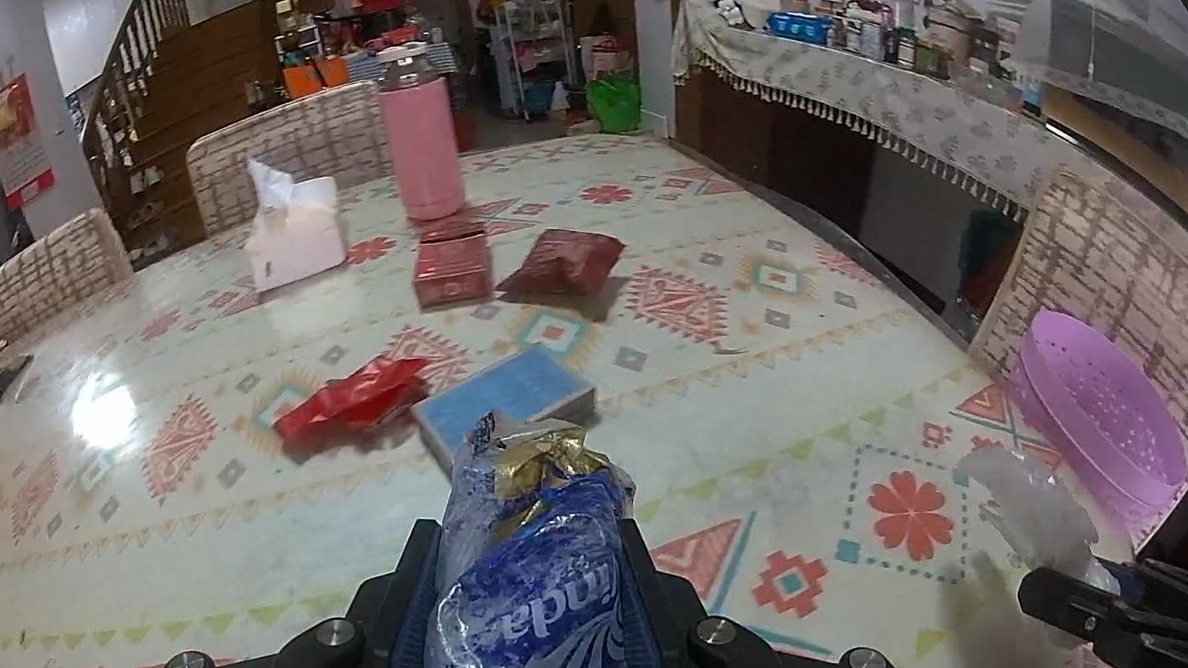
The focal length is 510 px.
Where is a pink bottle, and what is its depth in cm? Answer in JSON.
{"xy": [420, 138], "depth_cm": 44.2}
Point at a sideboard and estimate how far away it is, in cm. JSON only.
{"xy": [905, 96], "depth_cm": 73.7}
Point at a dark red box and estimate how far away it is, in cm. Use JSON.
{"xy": [450, 268], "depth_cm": 37.5}
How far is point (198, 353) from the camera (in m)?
0.39
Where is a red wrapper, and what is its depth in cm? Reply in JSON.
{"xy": [349, 404], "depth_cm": 28.1}
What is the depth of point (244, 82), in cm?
269.7
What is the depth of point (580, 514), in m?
0.10
